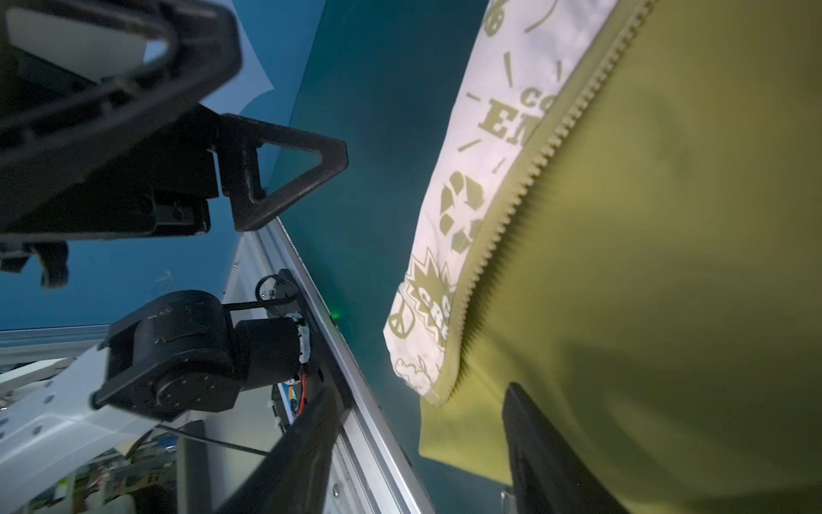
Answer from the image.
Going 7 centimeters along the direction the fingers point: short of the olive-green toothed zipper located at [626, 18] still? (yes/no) No.
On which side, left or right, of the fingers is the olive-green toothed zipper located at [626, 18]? right
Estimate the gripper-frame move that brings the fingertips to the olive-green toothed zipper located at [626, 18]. Right: 7.2 centimeters; up: 10.5 centimeters; forward: 5.2 centimeters.
